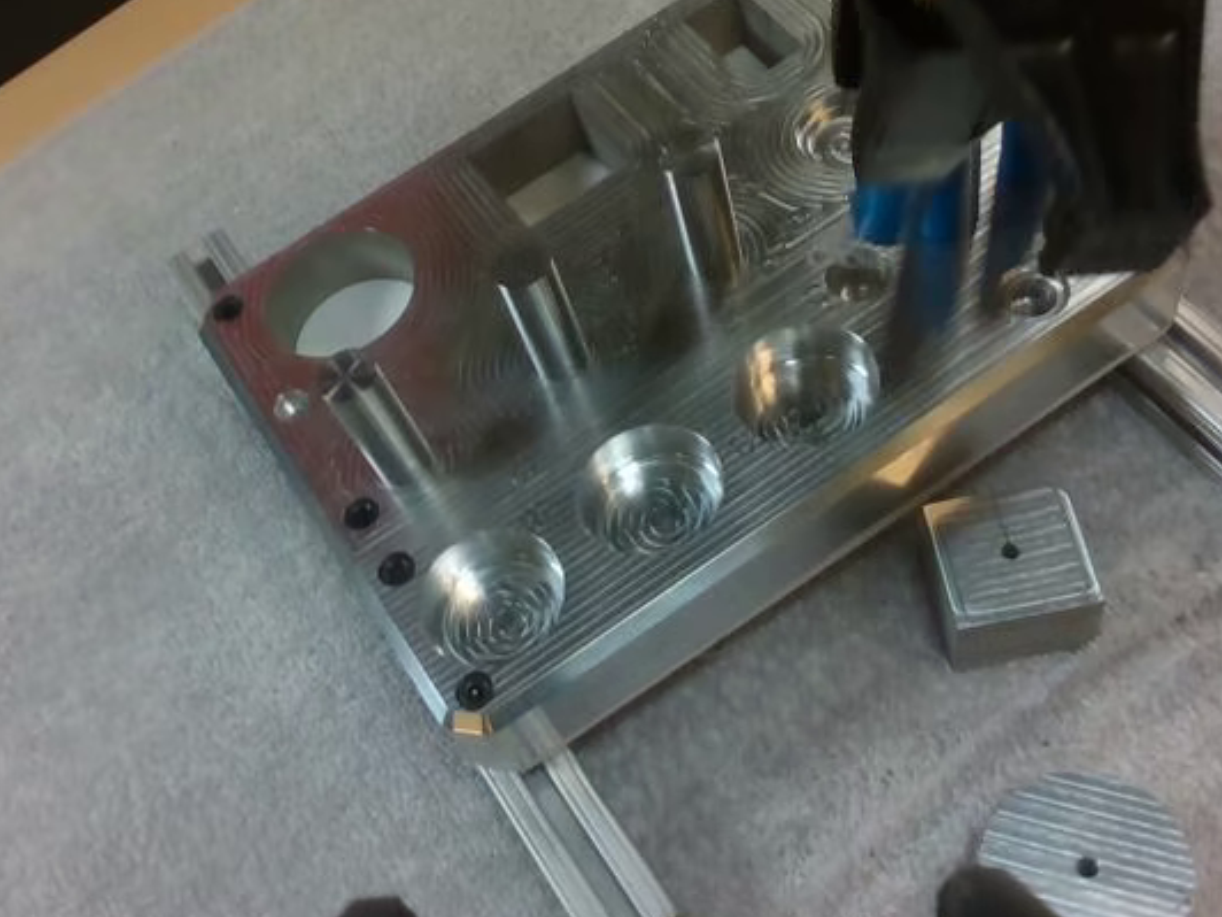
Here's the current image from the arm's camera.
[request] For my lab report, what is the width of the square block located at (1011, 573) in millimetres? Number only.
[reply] 41
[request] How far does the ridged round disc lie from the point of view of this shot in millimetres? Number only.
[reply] 342
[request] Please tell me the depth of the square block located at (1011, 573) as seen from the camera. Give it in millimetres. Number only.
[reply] 378
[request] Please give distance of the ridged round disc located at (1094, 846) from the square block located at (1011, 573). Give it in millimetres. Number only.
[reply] 76
